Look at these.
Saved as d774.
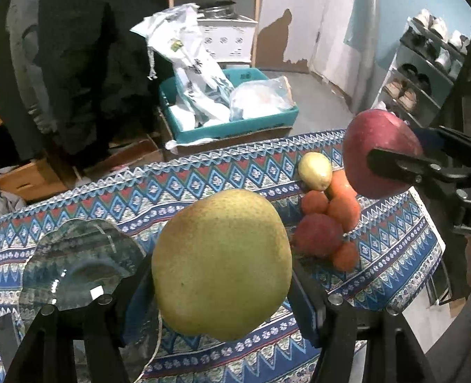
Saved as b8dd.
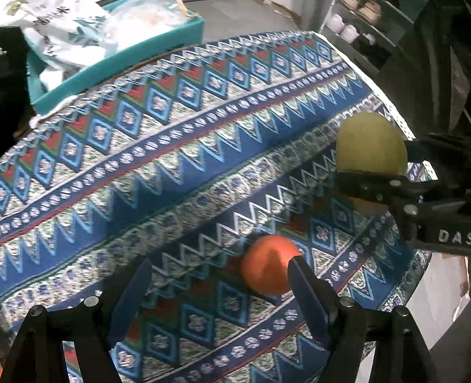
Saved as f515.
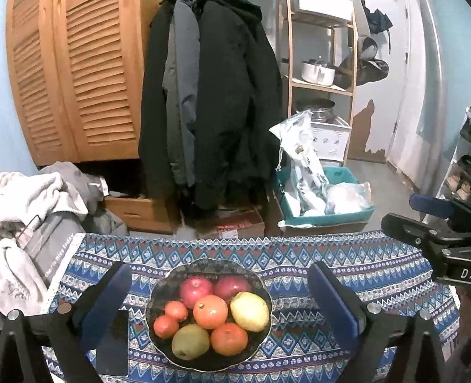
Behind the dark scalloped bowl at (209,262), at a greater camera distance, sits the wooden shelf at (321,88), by 304 millimetres.
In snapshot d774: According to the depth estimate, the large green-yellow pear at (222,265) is 77 millimetres from the camera.
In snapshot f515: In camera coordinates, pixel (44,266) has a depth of 355 millimetres.
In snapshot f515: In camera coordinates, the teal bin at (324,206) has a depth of 703 millimetres.
